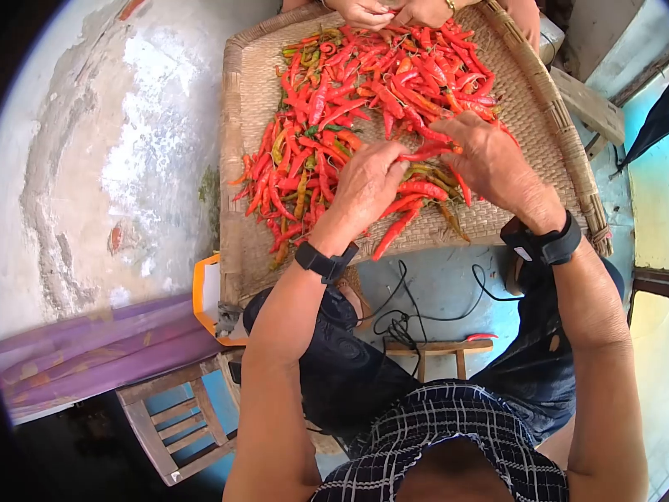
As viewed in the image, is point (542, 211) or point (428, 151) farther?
point (428, 151)

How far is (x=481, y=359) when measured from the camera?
61.2 cm

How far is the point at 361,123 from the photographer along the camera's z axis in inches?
16.63

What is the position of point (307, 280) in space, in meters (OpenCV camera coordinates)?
(-0.029, 0.032, 0.278)

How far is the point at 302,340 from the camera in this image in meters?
0.29

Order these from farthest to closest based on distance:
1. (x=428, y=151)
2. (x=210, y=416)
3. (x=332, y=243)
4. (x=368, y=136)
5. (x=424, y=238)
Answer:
(x=210, y=416)
(x=368, y=136)
(x=424, y=238)
(x=428, y=151)
(x=332, y=243)

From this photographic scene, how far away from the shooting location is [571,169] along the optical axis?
0.800 feet

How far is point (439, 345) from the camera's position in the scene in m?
0.65

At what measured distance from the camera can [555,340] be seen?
0.23m

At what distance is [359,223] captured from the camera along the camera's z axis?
281 mm

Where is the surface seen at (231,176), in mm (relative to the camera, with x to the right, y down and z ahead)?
(-190, -134, 430)

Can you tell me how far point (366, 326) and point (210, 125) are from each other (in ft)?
2.58

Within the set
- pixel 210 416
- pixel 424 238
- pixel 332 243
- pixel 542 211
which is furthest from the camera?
pixel 210 416

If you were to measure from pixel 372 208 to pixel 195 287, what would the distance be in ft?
1.80

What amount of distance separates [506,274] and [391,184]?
52.1 cm

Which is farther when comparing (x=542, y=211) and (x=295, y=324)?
(x=295, y=324)

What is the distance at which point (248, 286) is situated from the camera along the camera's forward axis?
0.44 meters

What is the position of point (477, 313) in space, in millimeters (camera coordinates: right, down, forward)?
(406, 181, 640)

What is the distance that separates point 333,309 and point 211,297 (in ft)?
1.31

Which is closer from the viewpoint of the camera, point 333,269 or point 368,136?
point 333,269

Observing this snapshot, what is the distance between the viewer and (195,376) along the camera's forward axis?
489 mm

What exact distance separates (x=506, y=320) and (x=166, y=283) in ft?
3.11

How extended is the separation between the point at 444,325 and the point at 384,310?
7.14 inches
